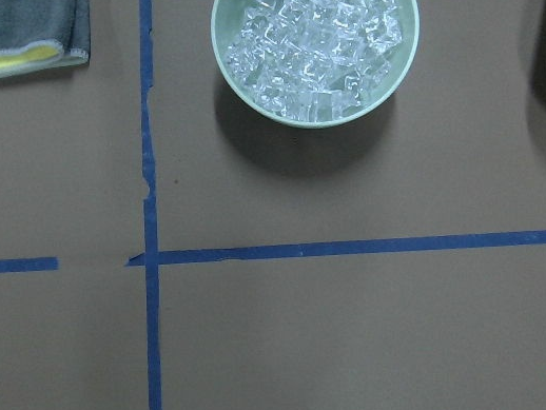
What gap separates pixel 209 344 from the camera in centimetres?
35.6

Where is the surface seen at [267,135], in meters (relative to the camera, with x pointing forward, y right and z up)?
(0.370, -0.004, 0.053)

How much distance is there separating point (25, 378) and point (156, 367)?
0.099 metres

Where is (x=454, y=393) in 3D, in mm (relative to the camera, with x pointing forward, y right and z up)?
(348, 131, -136)

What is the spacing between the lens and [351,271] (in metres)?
0.358

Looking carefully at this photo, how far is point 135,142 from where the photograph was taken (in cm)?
37.1

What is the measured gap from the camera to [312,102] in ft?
1.090

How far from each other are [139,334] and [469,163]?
27.6cm

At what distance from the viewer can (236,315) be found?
35.7cm

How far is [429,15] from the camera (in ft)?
1.231

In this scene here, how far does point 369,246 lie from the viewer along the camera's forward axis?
0.360 meters

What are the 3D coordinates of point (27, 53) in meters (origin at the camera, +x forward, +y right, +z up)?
(0.364, -0.184, 0.114)

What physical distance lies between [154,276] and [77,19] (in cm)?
20.5

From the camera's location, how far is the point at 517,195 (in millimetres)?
360

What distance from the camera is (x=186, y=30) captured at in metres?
0.379

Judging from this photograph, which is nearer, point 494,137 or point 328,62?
point 328,62

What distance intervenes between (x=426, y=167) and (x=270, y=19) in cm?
15.5

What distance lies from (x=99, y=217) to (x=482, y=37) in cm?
31.9

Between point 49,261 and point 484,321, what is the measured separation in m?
0.326

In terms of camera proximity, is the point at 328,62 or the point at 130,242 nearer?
the point at 328,62

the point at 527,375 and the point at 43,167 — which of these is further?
the point at 43,167
